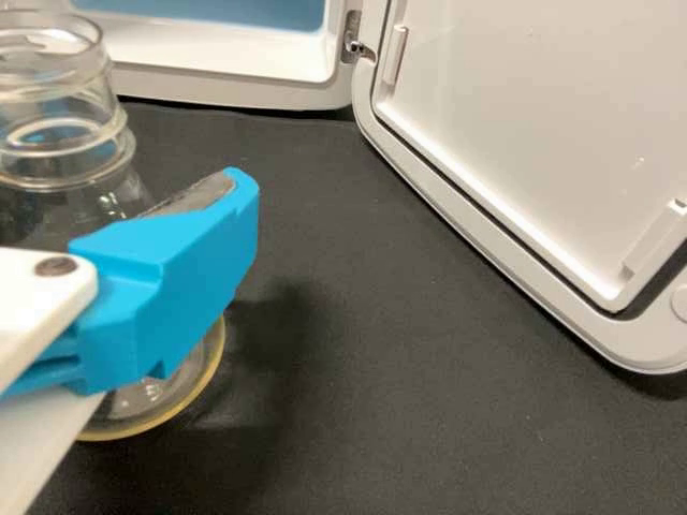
From the camera, how far is the open door at pixel (515, 140)? about 23.6 centimetres
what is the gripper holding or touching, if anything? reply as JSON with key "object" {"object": "clear glass bottle"}
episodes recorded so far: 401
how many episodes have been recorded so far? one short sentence 401 episodes have been recorded so far.
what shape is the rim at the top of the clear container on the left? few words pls round, like a ring
Pixel (574, 458) or pixel (432, 285): which one is farther away from the camera? pixel (432, 285)
I need to know: is pixel (573, 433) over 40 centimetres from the camera? (yes/no) no
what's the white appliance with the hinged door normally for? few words keeping food or drinks cool
